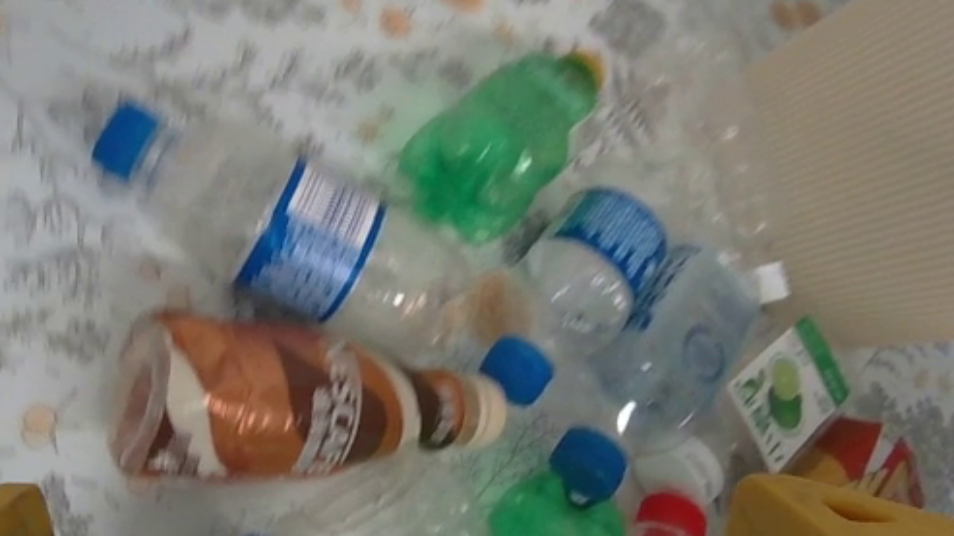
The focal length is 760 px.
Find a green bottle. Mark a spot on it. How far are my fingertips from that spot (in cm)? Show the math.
Where the fingertips would meet: at (388, 518), depth ≈ 9.3 cm
Green bottle: at (478, 165), depth ≈ 33.0 cm
Ahead = object depth - fingertip depth = 33.0 - 9.3 = 23.7 cm
Right of the fingertips ≈ 4.4 cm
Down from the fingertips ≈ -6.5 cm
Total distance = sqrt(ahead^2 + right^2 + down^2) = sqrt(23.7^2 + 4.4^2 + (-6.5)^2) = 25.0 cm
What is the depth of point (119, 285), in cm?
30.7
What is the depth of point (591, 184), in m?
0.396
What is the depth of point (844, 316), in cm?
44.0
